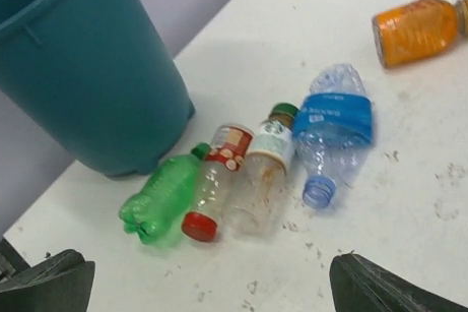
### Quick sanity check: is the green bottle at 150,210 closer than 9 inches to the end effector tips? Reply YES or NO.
NO.

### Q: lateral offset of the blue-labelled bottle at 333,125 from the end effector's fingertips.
5.2 inches right.

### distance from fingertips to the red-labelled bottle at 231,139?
Around 15.7 inches.

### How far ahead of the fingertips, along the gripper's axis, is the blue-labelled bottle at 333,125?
Around 11.8 inches.

